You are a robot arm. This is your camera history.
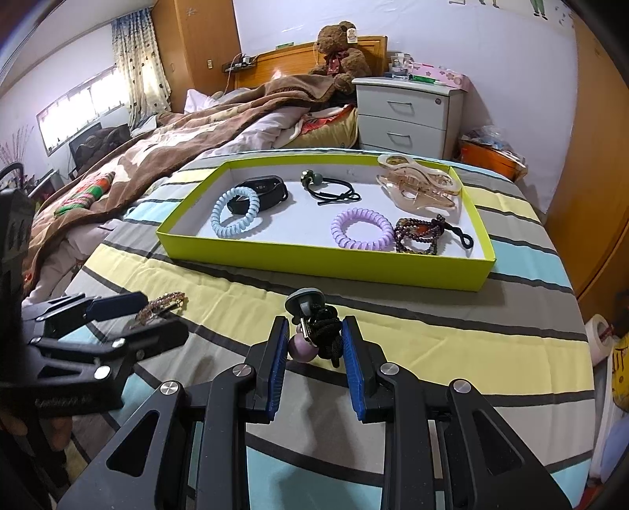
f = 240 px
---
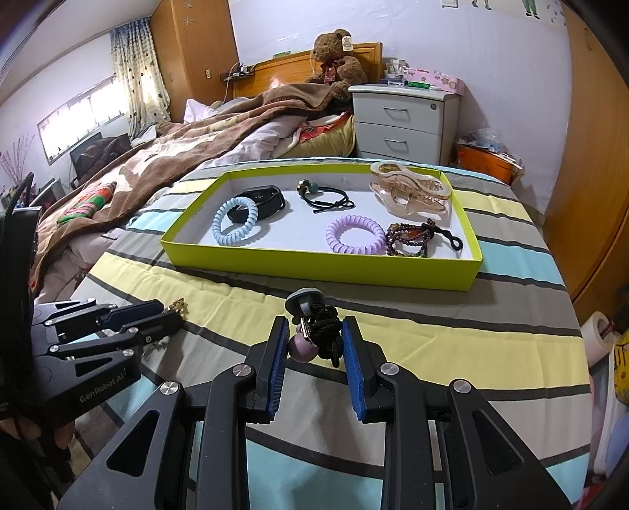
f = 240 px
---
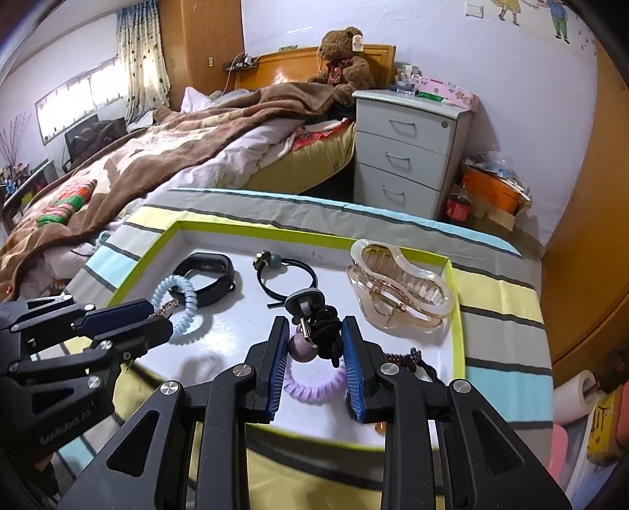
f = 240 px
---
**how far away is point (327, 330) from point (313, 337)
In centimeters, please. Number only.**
0.8

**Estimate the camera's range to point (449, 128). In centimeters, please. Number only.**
60.3

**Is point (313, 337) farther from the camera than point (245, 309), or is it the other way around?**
point (245, 309)

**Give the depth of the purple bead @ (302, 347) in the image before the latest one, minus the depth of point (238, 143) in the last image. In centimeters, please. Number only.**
-51.2

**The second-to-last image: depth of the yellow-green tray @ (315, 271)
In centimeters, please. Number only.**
17.7

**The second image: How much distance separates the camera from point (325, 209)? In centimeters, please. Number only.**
25.1

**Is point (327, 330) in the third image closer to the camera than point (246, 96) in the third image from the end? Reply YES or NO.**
YES

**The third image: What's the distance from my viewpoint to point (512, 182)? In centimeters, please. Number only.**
76.4

